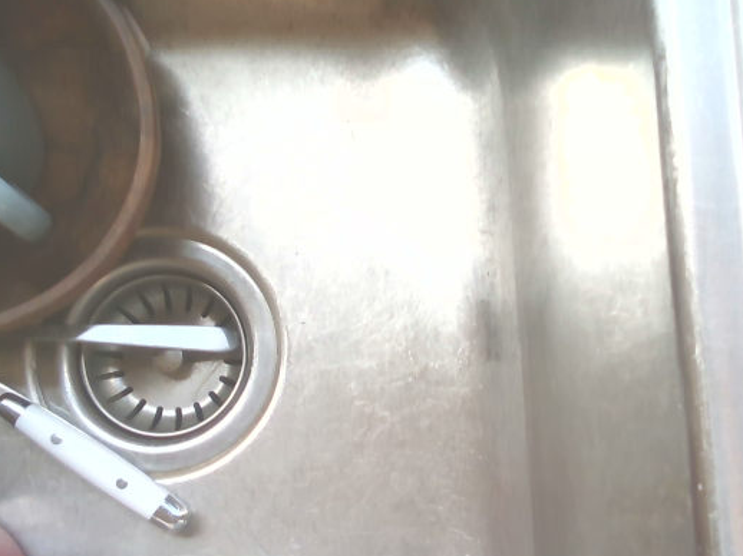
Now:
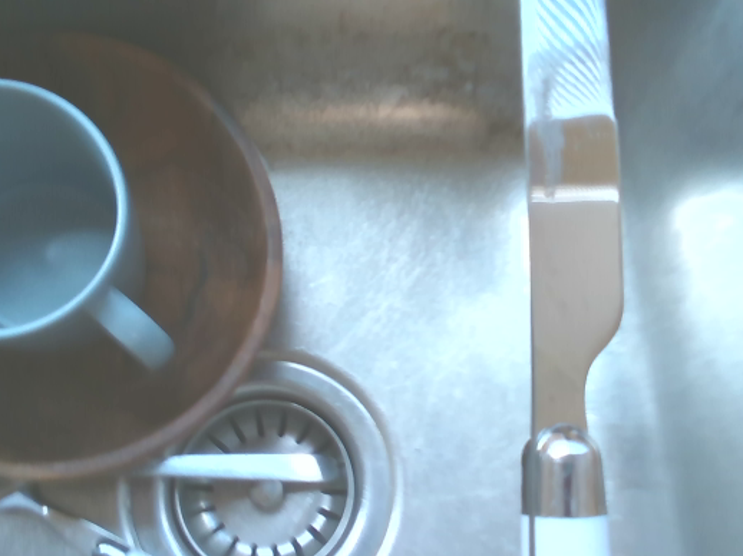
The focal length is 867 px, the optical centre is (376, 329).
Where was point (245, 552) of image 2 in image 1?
[150, 412]
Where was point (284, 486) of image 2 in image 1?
[185, 354]
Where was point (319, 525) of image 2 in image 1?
[218, 390]
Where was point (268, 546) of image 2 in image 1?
[173, 408]
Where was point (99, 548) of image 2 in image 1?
[1, 401]
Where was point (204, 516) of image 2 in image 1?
[113, 380]
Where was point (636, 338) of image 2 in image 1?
[504, 218]
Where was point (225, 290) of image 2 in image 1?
[117, 167]
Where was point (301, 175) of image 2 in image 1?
[198, 54]
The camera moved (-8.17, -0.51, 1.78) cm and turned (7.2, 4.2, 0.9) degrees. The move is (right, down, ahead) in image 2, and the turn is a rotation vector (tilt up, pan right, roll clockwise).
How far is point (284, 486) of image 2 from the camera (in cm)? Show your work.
Same point in image 1: (185, 354)
Lens distortion: small
Corrected for the turn = (185, 354) rotated by (-7.2, -4.2, -0.9) degrees = (116, 469)
Parallax in x = 116 - 284 = -168 px
Pixels from centre = 116 - 376 = -260 px
Depth = (focal length × move right - pixels from centre × move ahead) / parallax = (867 × (-8.17) - (-260) × 1.78) / (-168) = (-7083.39 - (-462.8)) / (-168) = -6620.59 / (-168) = 39.4 cm
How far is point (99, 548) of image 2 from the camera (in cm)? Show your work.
Same point in image 1: (1, 401)
Lens distortion: small
Corrected for the turn = (1, 401) rotated by (-7.2, -4.2, -0.9) degrees = (-83, 524)
Parallax in x = -83 - 99 = -182 px
Pixels from centre = -83 - 376 = -459 px
Depth = (focal length × move right - pixels from centre × move ahead) / parallax = (867 × (-8.17) - (-459) × 1.78) / (-182) = (-7083.39 - (-817.02)) / (-182) = -6266.37 / (-182) = 34.4 cm
